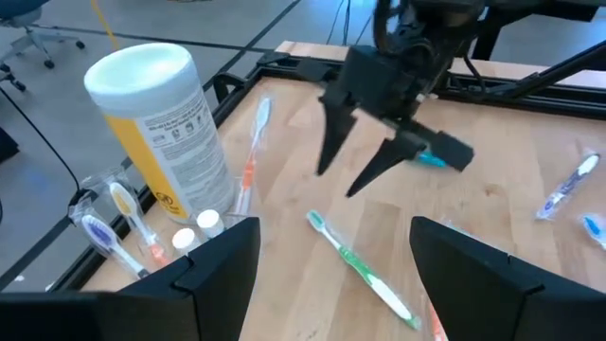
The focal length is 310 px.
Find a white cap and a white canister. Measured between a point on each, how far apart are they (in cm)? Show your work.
White cap: at (186, 242), depth ≈ 29.8 cm
White canister: at (142, 81), depth ≈ 28.4 cm
Difference in the image plane ≈ 15.6 cm
Depth difference = 29.8 - 28.4 = 1.4 cm
Total distance = √(difference in the image plane² + depth difference²) = √(15.6² + 1.4²) = 15.7 cm
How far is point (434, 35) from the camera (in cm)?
24.8
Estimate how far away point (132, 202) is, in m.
0.267
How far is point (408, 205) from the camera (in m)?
0.425
